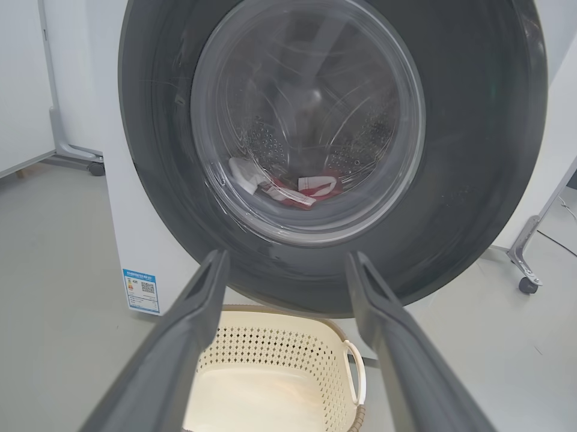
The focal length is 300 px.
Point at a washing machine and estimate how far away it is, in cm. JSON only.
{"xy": [320, 128], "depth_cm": 44.4}
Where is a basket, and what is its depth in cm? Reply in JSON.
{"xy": [272, 380], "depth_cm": 53.5}
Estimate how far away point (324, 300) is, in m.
0.373
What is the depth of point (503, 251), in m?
1.065
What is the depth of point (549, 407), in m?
0.595
